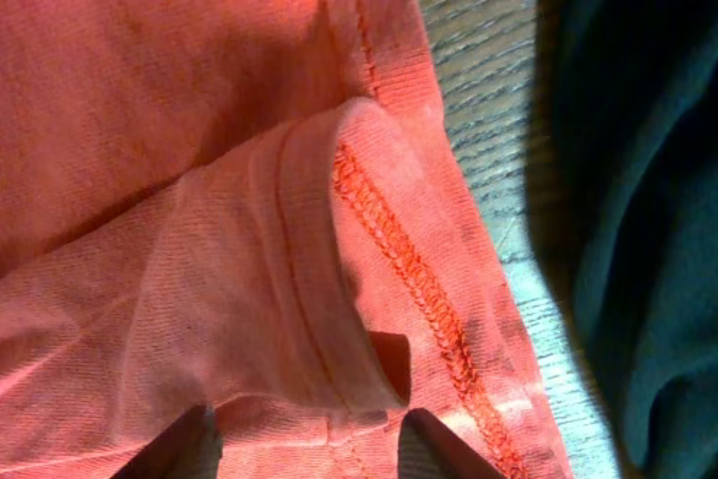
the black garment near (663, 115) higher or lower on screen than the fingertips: higher
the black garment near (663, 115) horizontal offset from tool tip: 5.4 cm right
